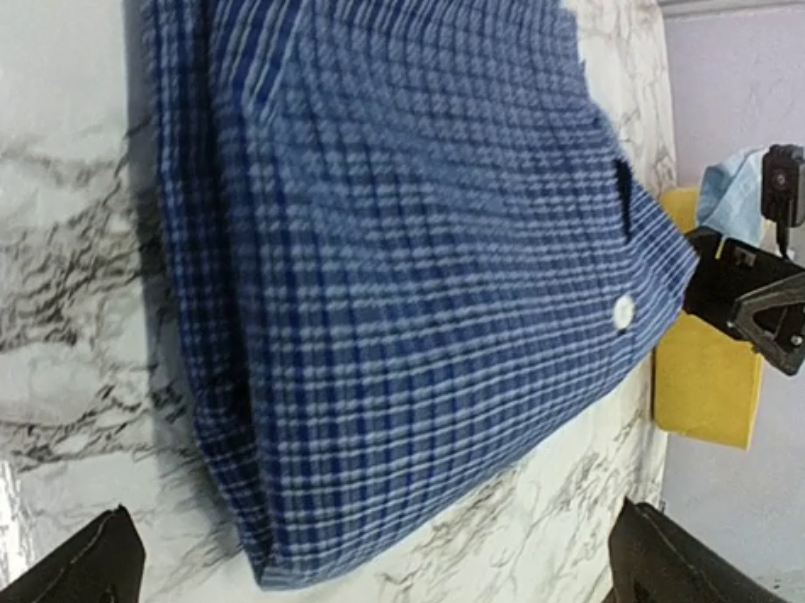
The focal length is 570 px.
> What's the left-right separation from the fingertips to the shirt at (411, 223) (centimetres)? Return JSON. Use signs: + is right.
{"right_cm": 1.0}
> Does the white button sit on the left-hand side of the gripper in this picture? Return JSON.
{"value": false}
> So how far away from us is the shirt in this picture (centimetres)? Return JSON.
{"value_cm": 16.3}
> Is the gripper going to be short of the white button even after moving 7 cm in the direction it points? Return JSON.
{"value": true}
